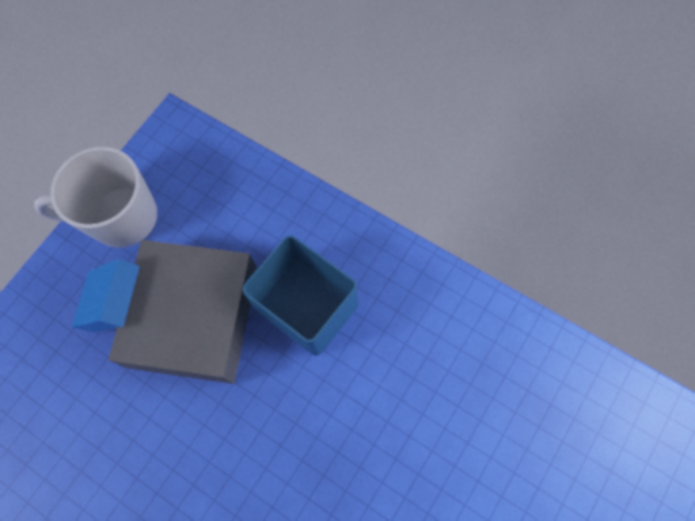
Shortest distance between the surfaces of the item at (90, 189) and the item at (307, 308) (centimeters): 13.2 cm
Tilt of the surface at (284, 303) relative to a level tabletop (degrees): 0 deg
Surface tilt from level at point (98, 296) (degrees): 47 deg
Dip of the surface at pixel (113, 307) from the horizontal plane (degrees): 43 deg
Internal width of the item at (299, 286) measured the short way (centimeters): 6.5 cm
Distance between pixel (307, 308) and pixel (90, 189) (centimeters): 25.4 cm
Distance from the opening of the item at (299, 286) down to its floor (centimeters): 6.3 cm
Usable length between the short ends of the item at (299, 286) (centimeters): 7.7 cm
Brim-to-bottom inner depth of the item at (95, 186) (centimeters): 6.9 cm
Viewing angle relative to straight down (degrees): 19 deg
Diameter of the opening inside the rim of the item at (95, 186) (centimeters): 7.7 cm
